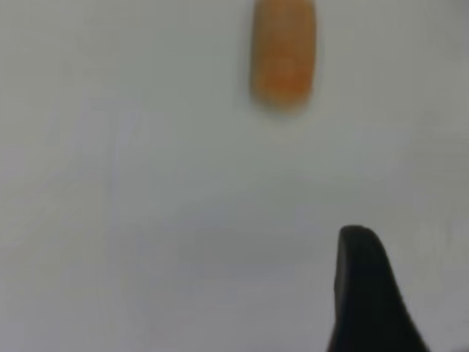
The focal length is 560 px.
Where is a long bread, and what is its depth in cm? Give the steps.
Pixel: (284, 42)
Opposite edges: (251, 43), (315, 45)
Span in pixels = √((315 − 251)² + (45 − 43)²) = 64 px
Actual span ≈ 6.2 cm
Depth = focal length × actual span ÷ span in pixels = 560 × 6.2 ÷ 64 = 54.2 cm
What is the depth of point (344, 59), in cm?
56.4
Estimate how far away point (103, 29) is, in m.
0.60
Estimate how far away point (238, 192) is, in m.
0.49
